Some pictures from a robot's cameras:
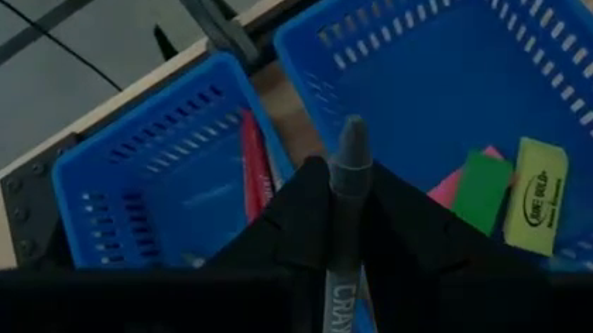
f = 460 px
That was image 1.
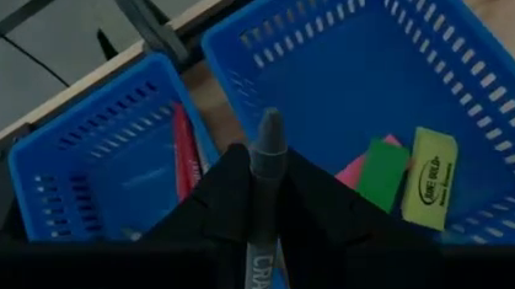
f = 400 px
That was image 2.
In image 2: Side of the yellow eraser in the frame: right.
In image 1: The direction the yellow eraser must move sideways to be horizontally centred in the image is left.
